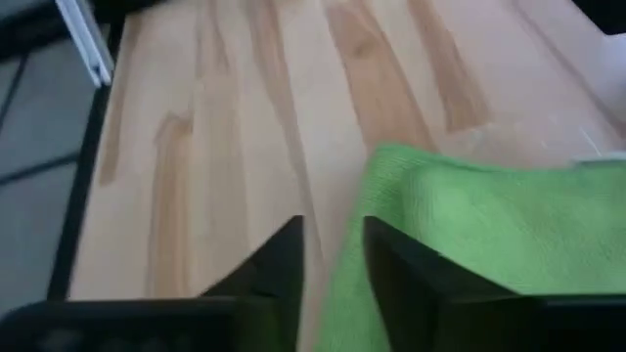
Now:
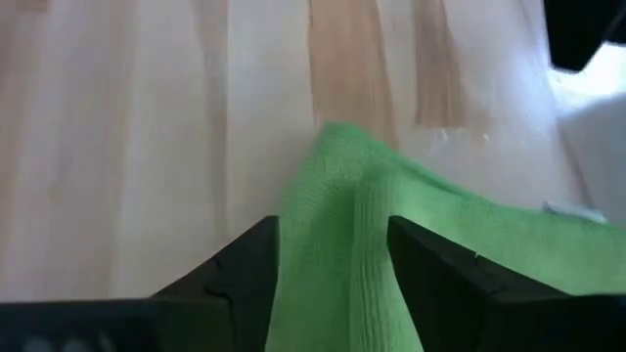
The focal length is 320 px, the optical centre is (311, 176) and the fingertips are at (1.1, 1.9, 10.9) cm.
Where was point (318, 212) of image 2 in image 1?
[379, 211]
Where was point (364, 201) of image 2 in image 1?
[408, 194]
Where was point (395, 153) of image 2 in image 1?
[434, 155]
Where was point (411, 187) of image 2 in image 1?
[447, 175]
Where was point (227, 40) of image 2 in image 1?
[296, 115]
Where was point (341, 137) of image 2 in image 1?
[387, 155]
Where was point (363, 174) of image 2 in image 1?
[405, 176]
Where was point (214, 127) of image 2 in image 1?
[298, 172]
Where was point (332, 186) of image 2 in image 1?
[384, 190]
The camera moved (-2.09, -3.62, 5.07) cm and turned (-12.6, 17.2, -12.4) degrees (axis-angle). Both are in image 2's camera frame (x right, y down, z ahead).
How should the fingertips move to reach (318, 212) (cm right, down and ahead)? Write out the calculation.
Match in image 1: (379, 211)
Lens distortion: small
With the camera's turn undone = (379, 211) rotated by (12.6, -17.2, 12.4) degrees = (281, 144)
Parallax in y = 144 - 212 = -68 px
Pixels from centre = 144 - 176 = -32 px
Depth = (focal length * move down - pixels from centre * move ahead) / parallax = (320 * (-3.62) - (-32) * 5.07) / (-68) = (-1158.4 - (-162.24)) / (-68) = -996.16 / (-68) = 14.6 cm
Right of the camera = (x - centre x) * depth / focal length = (318 - 311) * 14.6 / 320 = 0.3 cm
Down from the camera = (y - centre y) * depth / focal length = (212 - 176) * 14.6 / 320 = 1.6 cm
From the fingertips = (right, down, depth) - fingertips = (0.3, 1.6, 14.6) - (1.1, 1.9, 10.9) = (-0.8, -0.3, 3.7) cm
Is that point where the fingertips would close? no
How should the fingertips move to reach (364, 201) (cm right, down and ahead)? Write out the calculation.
Match in image 1: (408, 194)
Lens distortion: small
With the camera's turn undone = (408, 194) rotated by (12.6, -17.2, 12.4) degrees = (311, 133)
Parallax in y = 133 - 201 = -68 px
Pixels from centre = 133 - 176 = -43 px
Depth = (focal length * move down - pixels from centre * move ahead) / parallax = (320 * (-3.62) - (-43) * 5.07) / (-68) = (-1158.4 - (-218.01)) / (-68) = -940.39 / (-68) = 13.8 cm
Right of the camera = (x - centre x) * depth / focal length = (364 - 311) * 13.8 / 320 = 2.3 cm
Down from the camera = (y - centre y) * depth / focal length = (201 - 176) * 13.8 / 320 = 1.1 cm
From the fingertips = (right, down, depth) - fingertips = (2.3, 1.1, 13.8) - (1.1, 1.9, 10.9) = (1.2, -0.8, 2.9) cm
Is that point where the fingertips would close? no
